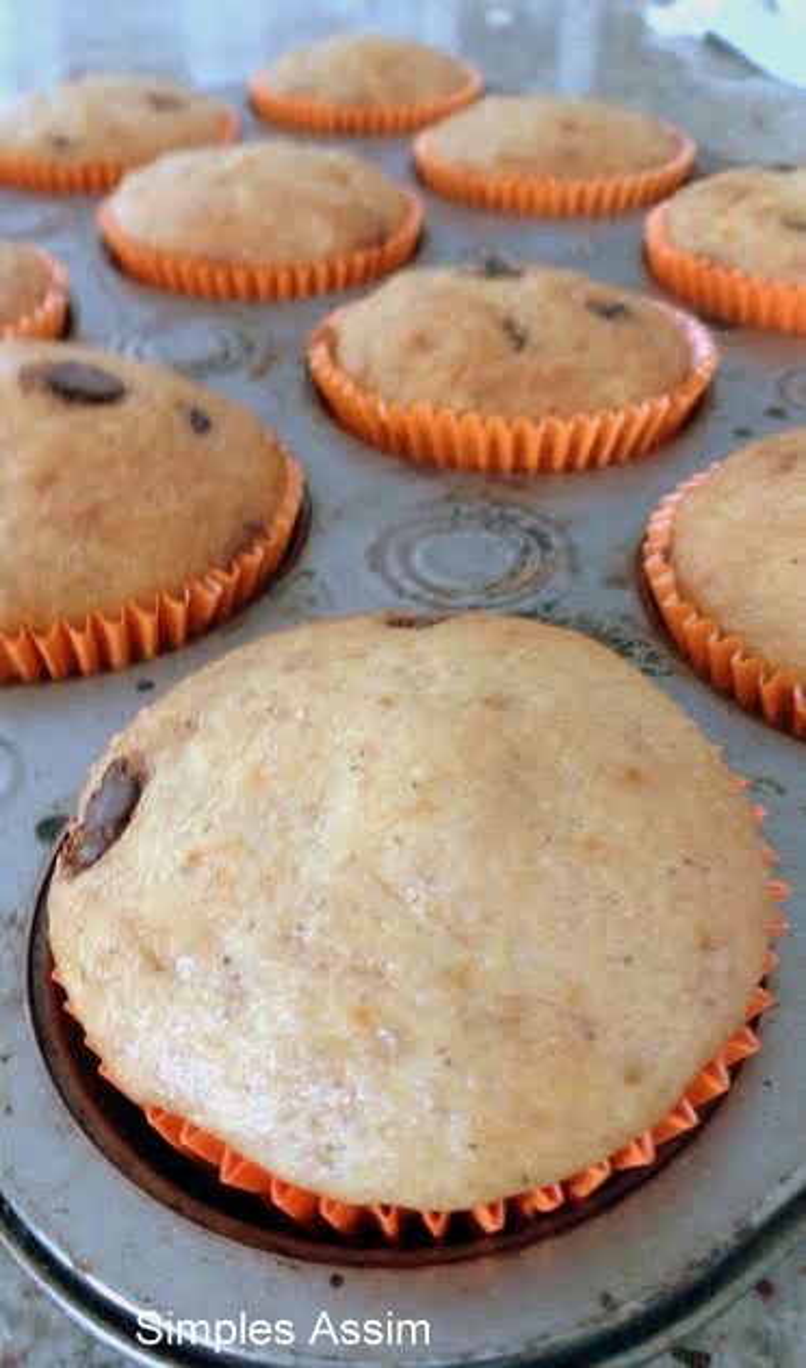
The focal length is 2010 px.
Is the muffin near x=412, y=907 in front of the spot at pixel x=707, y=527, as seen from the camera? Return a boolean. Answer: True
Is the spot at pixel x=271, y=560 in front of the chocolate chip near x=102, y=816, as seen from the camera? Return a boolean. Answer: False
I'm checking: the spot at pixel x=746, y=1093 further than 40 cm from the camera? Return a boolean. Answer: False
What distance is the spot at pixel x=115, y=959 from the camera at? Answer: 193 mm
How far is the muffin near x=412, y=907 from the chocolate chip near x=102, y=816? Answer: 38 mm
